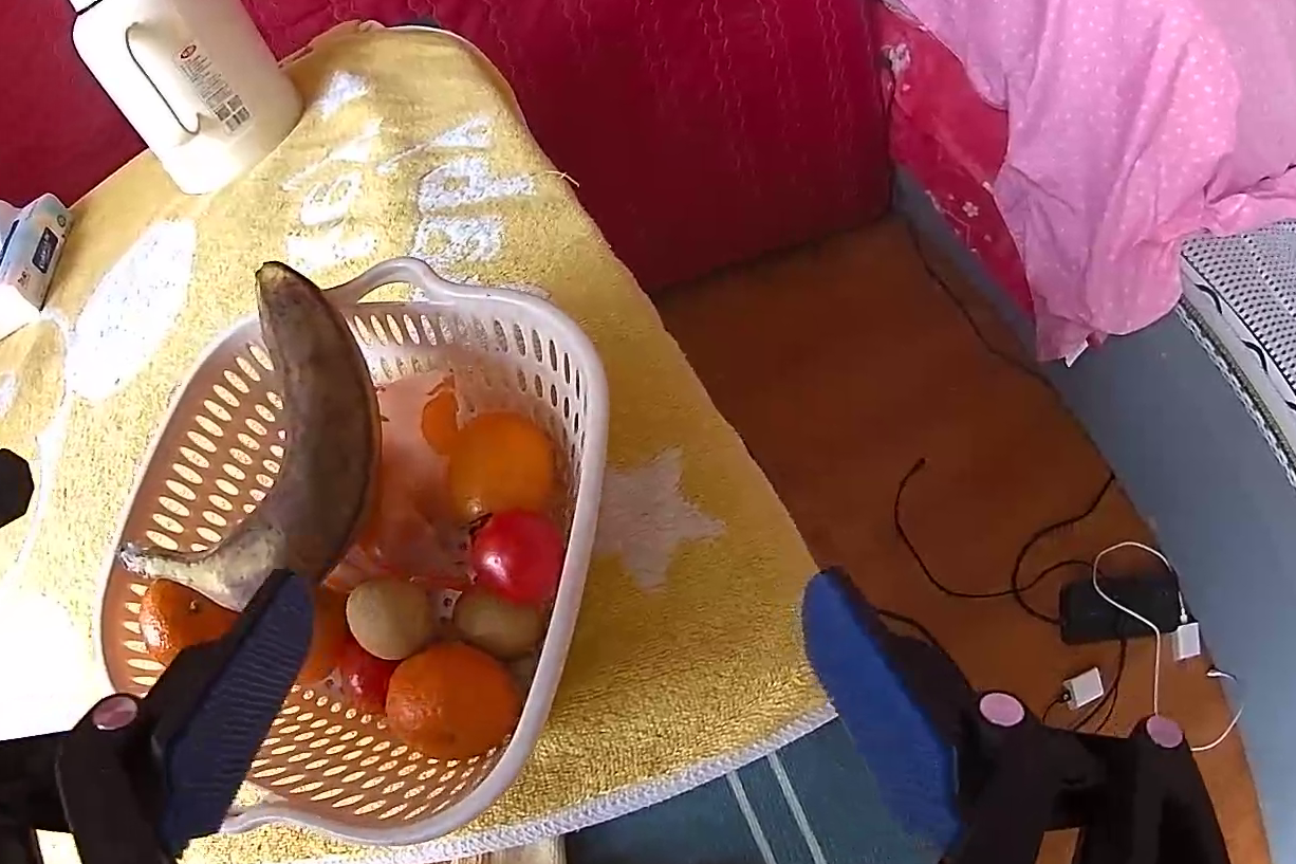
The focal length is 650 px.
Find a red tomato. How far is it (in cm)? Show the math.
Pixel: (515, 548)
Edges: (507, 598), (526, 511)
Span in the image = √((526 − 507)² + (598 − 511)²) = 89 px
True span ≈ 2.8 cm
Distance = focal length × true span ÷ span in the image = 650 × 2.8 ÷ 89 = 20.4 cm
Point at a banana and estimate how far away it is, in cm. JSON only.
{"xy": [309, 519], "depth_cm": 17.8}
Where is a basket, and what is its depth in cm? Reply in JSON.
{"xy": [333, 772], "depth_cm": 16.5}
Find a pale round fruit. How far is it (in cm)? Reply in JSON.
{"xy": [391, 620], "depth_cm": 18.8}
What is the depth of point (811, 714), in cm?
18.3
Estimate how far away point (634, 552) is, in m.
0.22
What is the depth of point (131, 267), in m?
0.41
